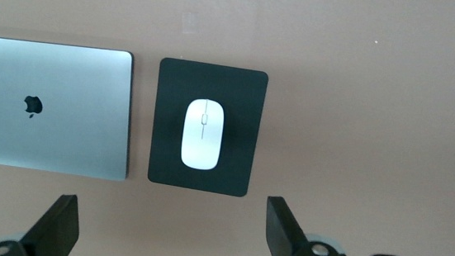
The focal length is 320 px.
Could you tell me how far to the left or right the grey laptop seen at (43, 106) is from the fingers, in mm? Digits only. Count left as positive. 228
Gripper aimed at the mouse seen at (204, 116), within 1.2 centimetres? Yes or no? no
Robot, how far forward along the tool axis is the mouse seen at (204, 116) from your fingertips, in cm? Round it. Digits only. 31
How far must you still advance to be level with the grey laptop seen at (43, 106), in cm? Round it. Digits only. 34
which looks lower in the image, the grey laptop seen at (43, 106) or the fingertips the fingertips
